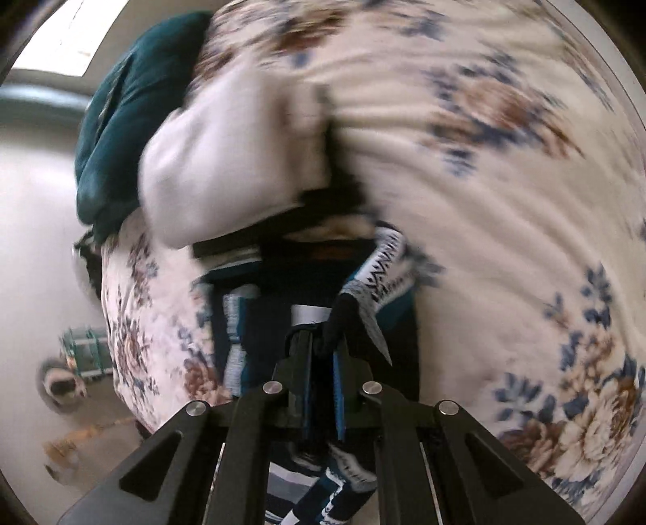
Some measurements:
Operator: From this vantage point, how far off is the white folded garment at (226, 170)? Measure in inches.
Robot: It's about 9 inches away.
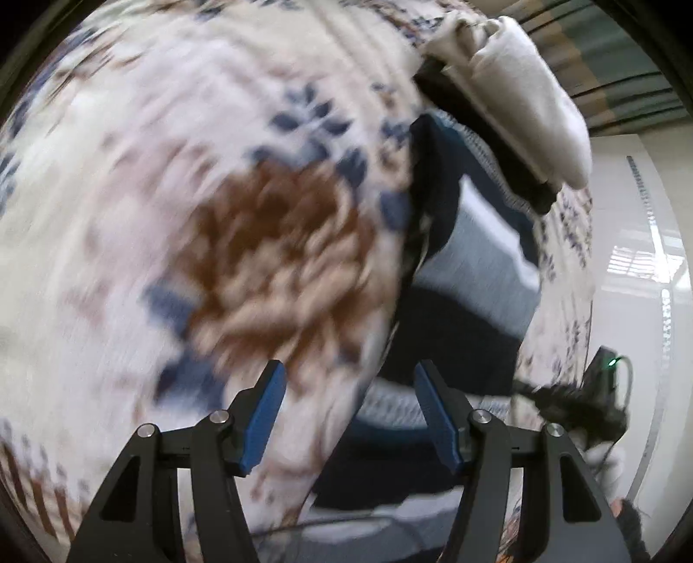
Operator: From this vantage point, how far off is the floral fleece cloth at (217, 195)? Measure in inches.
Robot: It's about 6 inches away.
